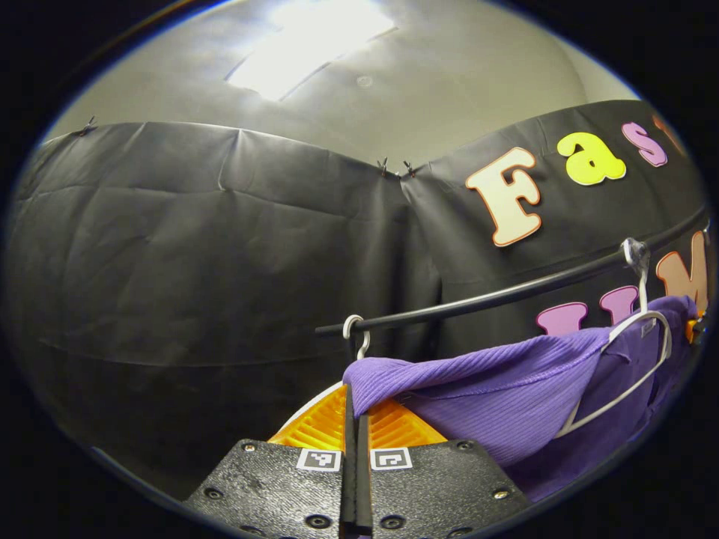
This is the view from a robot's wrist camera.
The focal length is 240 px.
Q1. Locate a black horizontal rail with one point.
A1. (522, 288)

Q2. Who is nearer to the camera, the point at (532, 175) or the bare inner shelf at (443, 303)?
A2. I can't see the bare inner shelf here.

